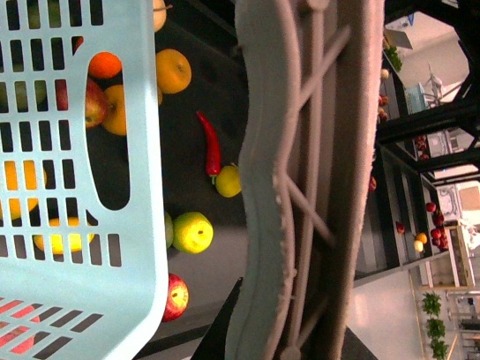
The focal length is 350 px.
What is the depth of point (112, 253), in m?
0.258
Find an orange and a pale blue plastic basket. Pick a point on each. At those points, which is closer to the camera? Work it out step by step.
Orange: pixel (173, 66), depth ≈ 62.0 cm
Pale blue plastic basket: pixel (112, 293), depth ≈ 24.2 cm
Compare the depths: 24.2 < 62.0
Answer: pale blue plastic basket
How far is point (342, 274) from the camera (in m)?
0.066
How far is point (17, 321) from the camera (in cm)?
22.4
